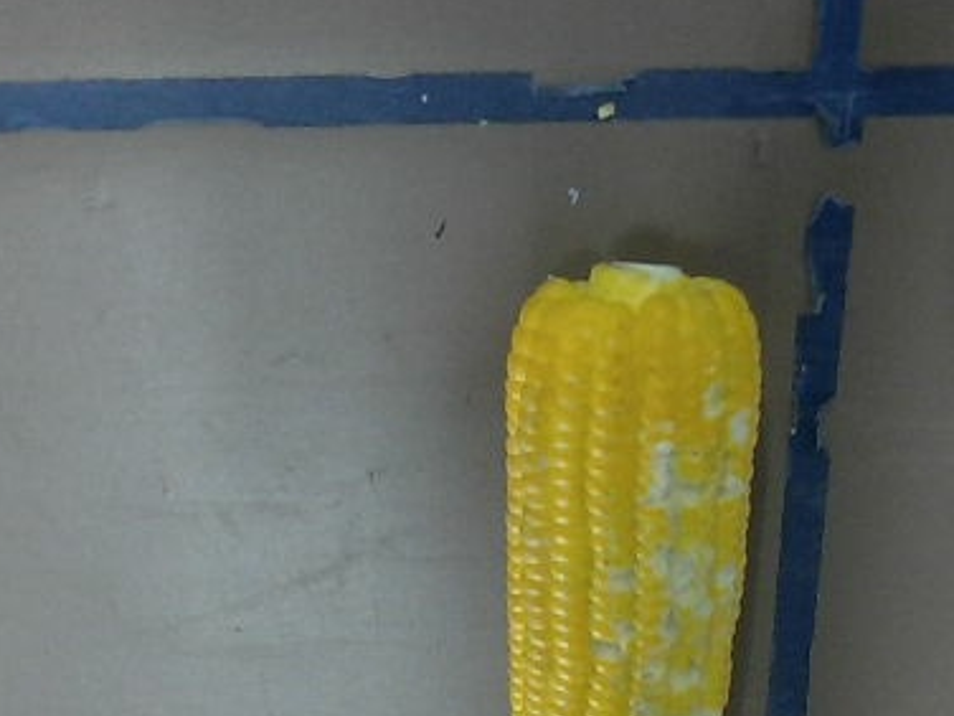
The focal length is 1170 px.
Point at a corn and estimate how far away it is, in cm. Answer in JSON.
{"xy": [630, 394], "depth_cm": 22.5}
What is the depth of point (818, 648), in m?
0.30
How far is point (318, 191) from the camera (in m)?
0.26
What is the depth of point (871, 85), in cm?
24.5
